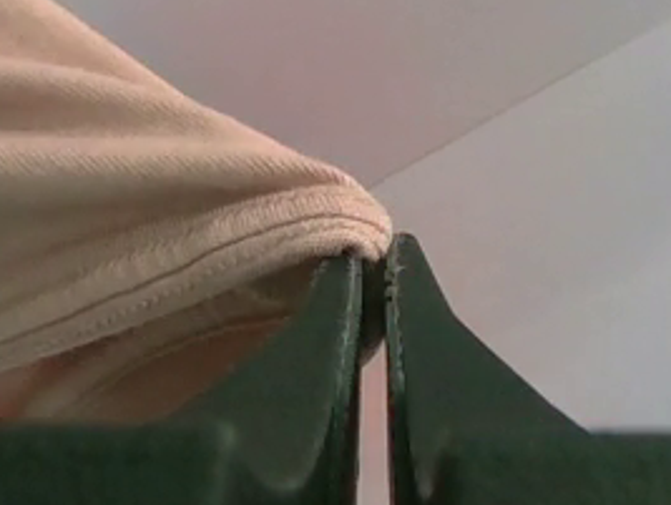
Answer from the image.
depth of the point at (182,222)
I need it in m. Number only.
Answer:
0.156
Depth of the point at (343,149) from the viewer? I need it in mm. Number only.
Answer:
838
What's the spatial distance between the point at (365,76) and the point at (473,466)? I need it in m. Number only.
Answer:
0.764
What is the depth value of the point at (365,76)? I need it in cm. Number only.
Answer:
78.5
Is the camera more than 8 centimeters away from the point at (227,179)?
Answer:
Yes.
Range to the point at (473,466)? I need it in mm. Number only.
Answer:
36
